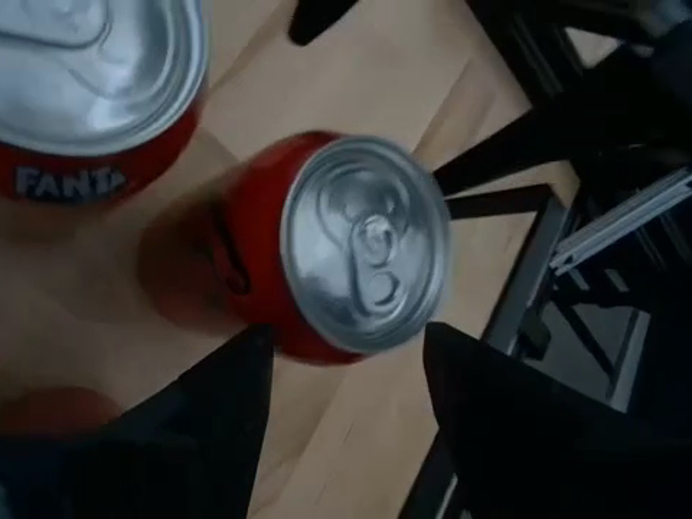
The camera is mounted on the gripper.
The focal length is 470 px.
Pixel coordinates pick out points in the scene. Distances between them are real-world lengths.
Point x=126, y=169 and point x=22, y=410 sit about 139 mm from each other.
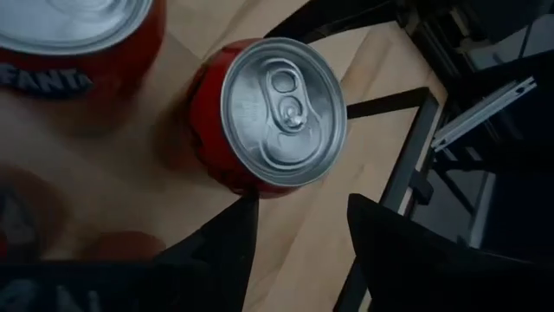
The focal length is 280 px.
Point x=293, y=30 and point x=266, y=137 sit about 59 mm from each other.
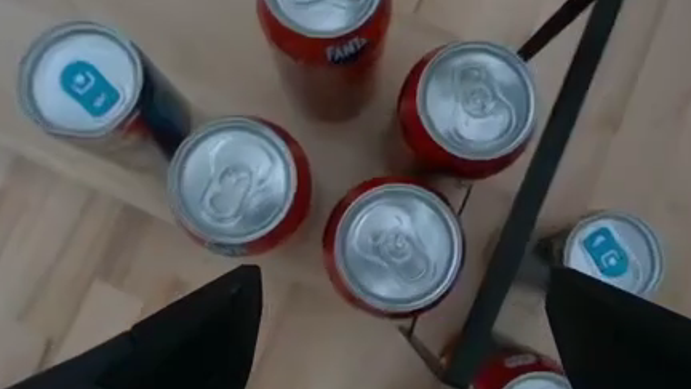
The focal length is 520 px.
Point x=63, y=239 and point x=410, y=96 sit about 293 mm from each other.
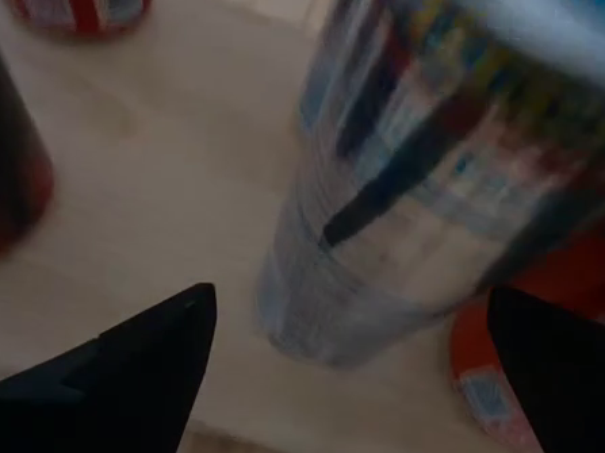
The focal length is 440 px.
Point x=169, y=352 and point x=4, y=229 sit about 95 mm from each other.
